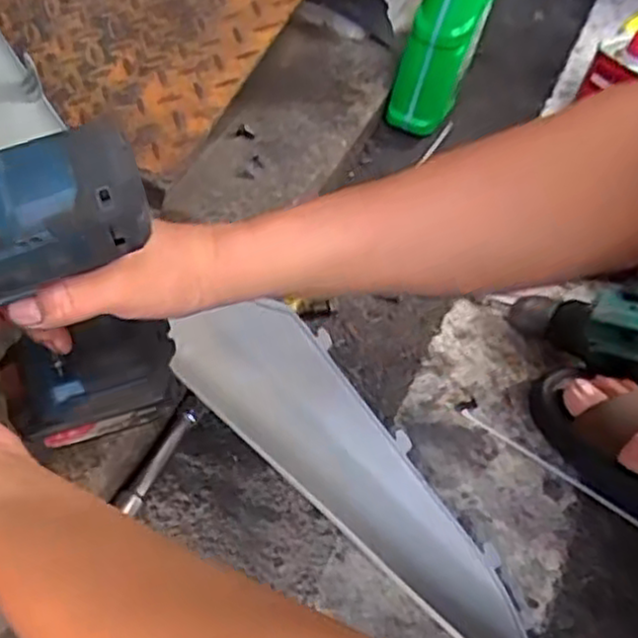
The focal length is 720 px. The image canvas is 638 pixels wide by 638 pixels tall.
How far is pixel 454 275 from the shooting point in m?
0.412

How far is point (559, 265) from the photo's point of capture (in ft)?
1.330

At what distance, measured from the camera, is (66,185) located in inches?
11.74

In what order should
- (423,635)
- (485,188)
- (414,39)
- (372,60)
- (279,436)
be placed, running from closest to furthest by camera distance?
(485,188) → (423,635) → (279,436) → (414,39) → (372,60)

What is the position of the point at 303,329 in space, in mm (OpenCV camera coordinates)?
(-16, 9, 601)

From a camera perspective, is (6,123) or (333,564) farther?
(6,123)

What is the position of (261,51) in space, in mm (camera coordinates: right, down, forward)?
(-66, -277, 774)

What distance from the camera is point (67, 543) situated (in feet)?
0.724

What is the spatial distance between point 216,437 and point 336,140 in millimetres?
381

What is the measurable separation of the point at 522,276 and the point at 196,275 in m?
0.170

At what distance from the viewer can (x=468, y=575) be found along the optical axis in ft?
1.793

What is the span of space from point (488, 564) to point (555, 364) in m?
0.222

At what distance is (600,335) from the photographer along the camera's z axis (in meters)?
0.666

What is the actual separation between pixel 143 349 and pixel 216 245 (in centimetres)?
9.7

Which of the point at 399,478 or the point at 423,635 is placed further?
the point at 399,478

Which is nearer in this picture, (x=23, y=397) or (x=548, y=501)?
(x=23, y=397)

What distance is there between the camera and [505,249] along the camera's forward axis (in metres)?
0.405

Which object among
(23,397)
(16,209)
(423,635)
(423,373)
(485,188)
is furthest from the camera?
(423,373)

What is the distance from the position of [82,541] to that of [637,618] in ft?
1.597

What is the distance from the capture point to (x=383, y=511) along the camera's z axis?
57.0 centimetres

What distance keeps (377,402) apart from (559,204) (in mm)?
301

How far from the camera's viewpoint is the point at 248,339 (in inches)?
23.01

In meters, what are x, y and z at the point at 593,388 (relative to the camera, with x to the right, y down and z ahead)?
(0.211, 0.058, 0.640)
